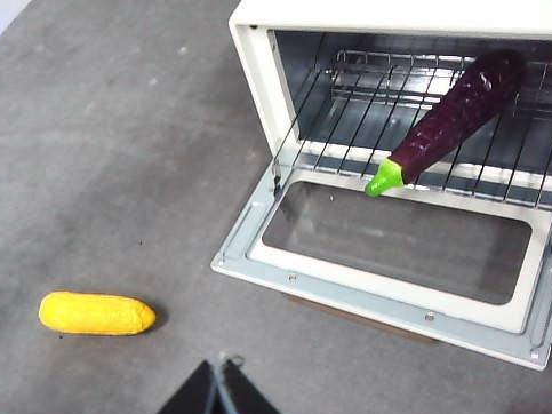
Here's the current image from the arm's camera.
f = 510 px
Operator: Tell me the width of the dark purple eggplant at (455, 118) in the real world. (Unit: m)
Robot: Maybe 0.038 m.
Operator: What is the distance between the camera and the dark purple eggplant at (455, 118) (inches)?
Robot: 16.3 in.
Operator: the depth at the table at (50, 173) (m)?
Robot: About 0.718 m.
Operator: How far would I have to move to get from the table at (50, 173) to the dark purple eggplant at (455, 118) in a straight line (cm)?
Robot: Roughly 52.1 cm.
